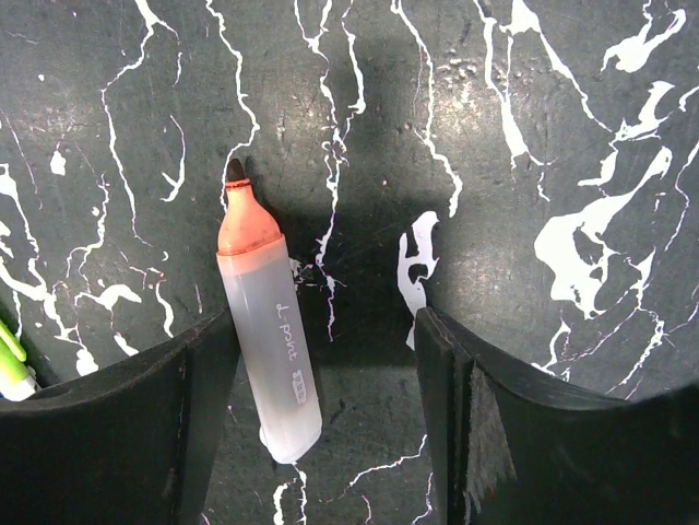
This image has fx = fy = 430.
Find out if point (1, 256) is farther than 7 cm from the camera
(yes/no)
Yes
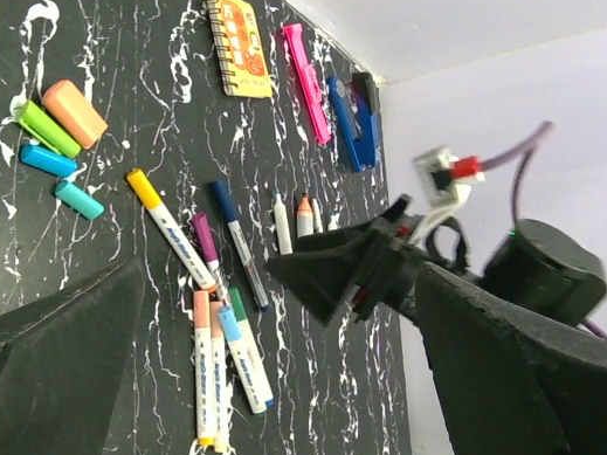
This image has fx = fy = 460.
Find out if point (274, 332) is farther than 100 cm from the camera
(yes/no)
No
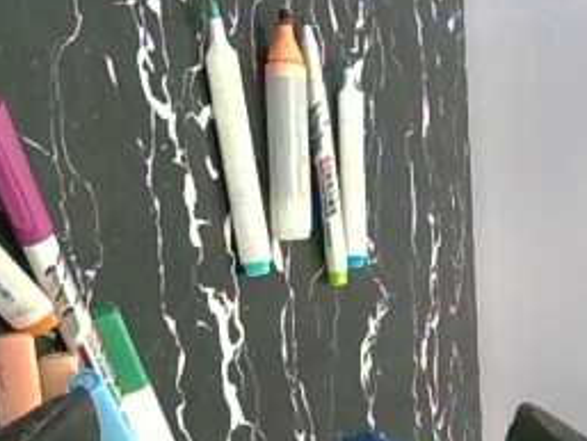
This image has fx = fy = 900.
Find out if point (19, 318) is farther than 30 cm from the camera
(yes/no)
No
